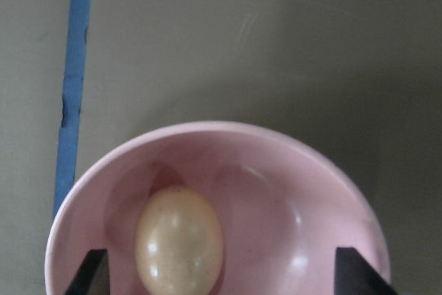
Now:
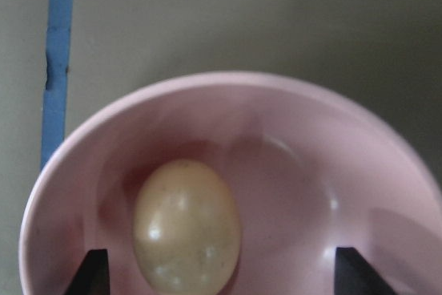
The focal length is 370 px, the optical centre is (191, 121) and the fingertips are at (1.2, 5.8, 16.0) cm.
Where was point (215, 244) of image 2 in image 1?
[202, 255]
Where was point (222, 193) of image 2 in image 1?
[207, 213]
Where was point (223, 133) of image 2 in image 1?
[209, 164]
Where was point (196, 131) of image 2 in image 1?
[187, 163]
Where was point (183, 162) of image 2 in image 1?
[176, 188]
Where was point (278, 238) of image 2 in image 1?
[255, 250]
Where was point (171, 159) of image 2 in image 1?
[167, 184]
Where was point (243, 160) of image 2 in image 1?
[225, 186]
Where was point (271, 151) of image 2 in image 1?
[249, 179]
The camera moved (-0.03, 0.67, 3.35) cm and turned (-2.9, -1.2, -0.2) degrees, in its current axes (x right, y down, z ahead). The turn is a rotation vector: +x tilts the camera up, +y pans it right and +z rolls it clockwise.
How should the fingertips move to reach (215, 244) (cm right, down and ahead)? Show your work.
Match in image 1: (202, 255)
Lens distortion: small
Corrected for the turn = (202, 255) rotated by (2.9, 1.2, 0.2) degrees = (209, 234)
Shift in y = 234 − 244 = -10 px
Pixels from centre = 234 − 121 = 113 px
Depth = (focal length × move down − pixels from centre × move ahead) ÷ shift = (370 × 0.67 − 113 × 3.35) ÷ (-10) = (247.9 − 378.55) ÷ (-10) = -130.65 ÷ (-10) = 13.1 cm
Right of the camera = (x − centre x) × depth ÷ focal length = (215 − 191) × 13.1 ÷ 370 = 0.8 cm
Down from the camera = (y − centre y) × depth ÷ focal length = (244 − 121) × 13.1 ÷ 370 = 4.4 cm
From the fingertips = (right, down, depth) − fingertips = (0.8, 4.4, 13.1) − (1.2, 5.8, 16.0) = (-0.4, -1.4, -2.9) cm
Between the fingers? no
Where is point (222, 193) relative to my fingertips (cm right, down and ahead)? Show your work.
Match in image 1: (207, 213)
Lens distortion: small
Corrected for the turn = (207, 213) rotated by (2.9, 1.2, 0.2) degrees = (214, 194)
Shift in x = 214 − 222 = -8 px, too small to triangulate
Depth ≈ 14.3 cm
Right of the camera = (x − centre x) × depth ÷ focal length = (222 − 191) × 14.3 ÷ 370 = 1.2 cm
Down from the camera = (y − centre y) × depth ÷ focal length = (193 − 121) × 14.3 ÷ 370 = 2.8 cm
From the fingertips = (right, down, depth) − fingertips = (1.2, 2.8, 14.3) − (1.2, 5.8, 16.0) = (0.0, -3.0, -1.7) cm
Between the fingers? no
